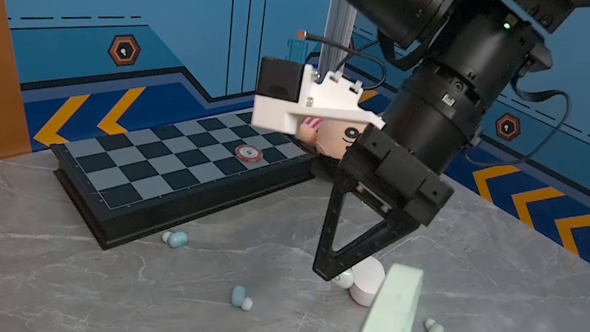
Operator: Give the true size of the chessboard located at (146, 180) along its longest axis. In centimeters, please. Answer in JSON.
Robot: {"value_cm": 31.9}
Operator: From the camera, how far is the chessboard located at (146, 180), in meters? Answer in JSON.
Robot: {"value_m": 0.498}
